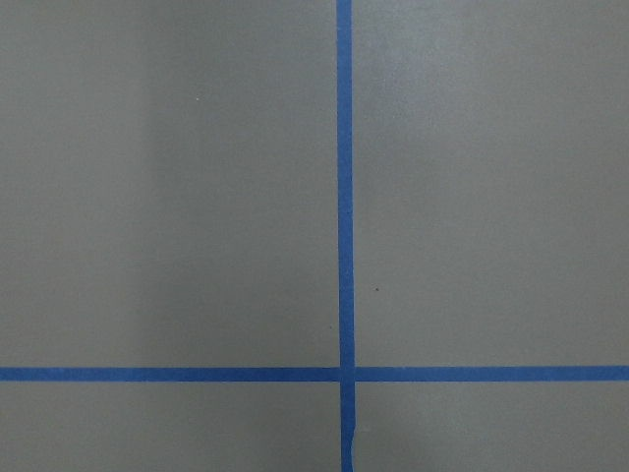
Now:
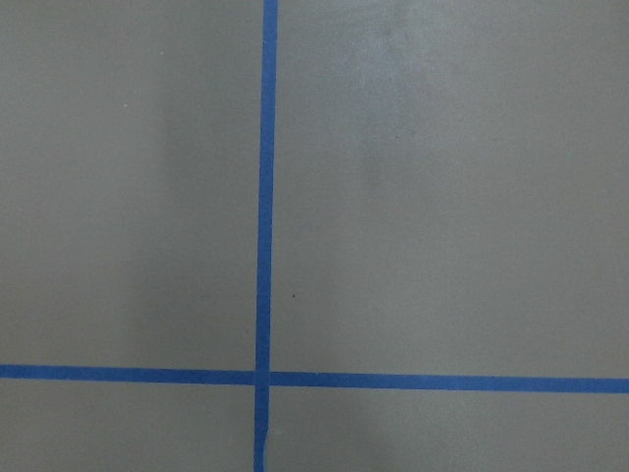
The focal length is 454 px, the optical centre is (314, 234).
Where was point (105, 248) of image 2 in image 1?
[181, 245]
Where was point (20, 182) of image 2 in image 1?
[90, 180]
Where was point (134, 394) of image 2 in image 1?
[215, 394]
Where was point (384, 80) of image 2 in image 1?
[466, 62]
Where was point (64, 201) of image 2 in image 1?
[137, 198]
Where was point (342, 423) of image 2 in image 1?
[432, 418]
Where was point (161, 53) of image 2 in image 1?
[232, 43]
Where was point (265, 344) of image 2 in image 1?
[350, 339]
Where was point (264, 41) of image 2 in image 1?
[339, 27]
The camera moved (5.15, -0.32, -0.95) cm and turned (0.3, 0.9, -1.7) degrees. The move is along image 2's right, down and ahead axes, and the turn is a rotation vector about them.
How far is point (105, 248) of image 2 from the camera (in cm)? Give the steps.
Match in image 1: (181, 245)
Lens distortion: small
With the camera's turn undone = (181, 245) rotated by (-0.3, -0.9, 1.7) degrees = (173, 243)
Shift in x = 173 - 105 = 68 px
Pixels from centre = 173 - 314 = -141 px
Depth = (focal length * move right - pixels from centre * move ahead) / shift = (454 * 5.15 - (-141) * (-0.95)) / 68 = (2338.1 - 133.95) / 68 = 2204.15 / 68 = 32.4 cm
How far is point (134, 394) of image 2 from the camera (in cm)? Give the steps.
Match in image 1: (215, 394)
Lens distortion: small
With the camera's turn undone = (215, 394) rotated by (-0.3, -0.9, 1.7) degrees = (203, 394)
Shift in x = 203 - 134 = 69 px
Pixels from centre = 203 - 314 = -111 px
Depth = (focal length * move right - pixels from centre * move ahead) / shift = (454 * 5.15 - (-111) * (-0.95)) / 69 = (2338.1 - 105.45) / 69 = 2232.65 / 69 = 32.4 cm
